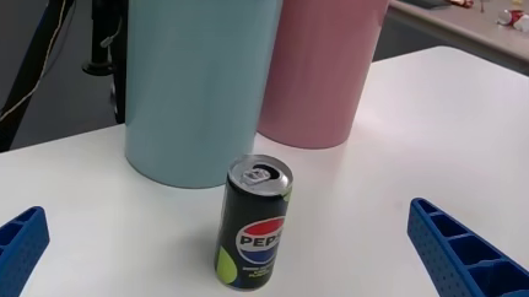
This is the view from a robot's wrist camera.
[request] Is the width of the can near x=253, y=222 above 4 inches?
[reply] No.
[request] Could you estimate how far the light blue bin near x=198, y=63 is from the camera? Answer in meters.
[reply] 0.449 meters.
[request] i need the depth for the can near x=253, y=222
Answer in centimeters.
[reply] 36.9 centimeters.
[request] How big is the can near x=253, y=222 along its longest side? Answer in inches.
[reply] 4.4 inches.
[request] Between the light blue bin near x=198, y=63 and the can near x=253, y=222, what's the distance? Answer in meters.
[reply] 0.156 meters.
